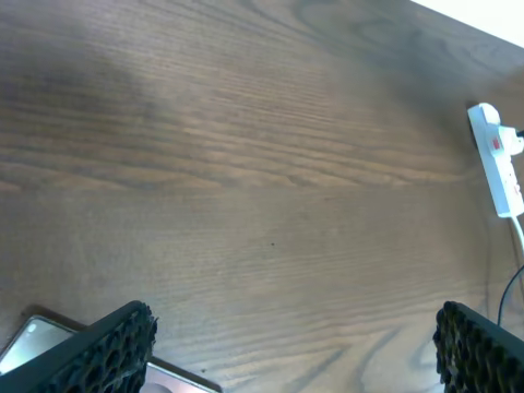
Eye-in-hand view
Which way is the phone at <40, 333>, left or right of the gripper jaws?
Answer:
left
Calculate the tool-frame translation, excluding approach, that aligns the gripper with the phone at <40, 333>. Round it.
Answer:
left by 7 inches, down by 5 inches
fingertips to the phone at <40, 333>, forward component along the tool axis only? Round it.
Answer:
around 4 inches
